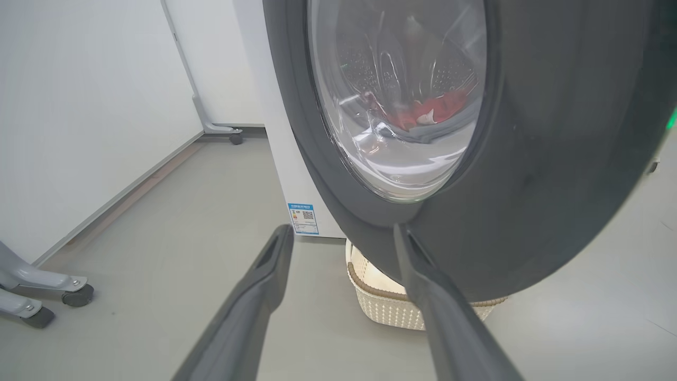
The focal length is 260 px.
Let me know the depth of the basket at pixel (386,301). Use a full sentence. -> The z-distance from the camera to the basket at pixel (386,301) is 43.6 cm.
How much more distant from the viewpoint is point (197,69) than point (366,349)? Use a full sentence. -> The front-to-back separation from point (366,349) back to point (197,69) is 56.6 cm.
Of the two, point (222,148) and point (199,312), which is closest to the camera? Use a full sentence. -> Of point (222,148) and point (199,312), nearest the camera position is point (199,312).
Say whether point (162,149) is located less than 200 cm from the camera that shot this. -> yes
I'd like the distance from the camera to point (608,366). Use a full sentence. -> The scene depth at point (608,366) is 43.8 cm.
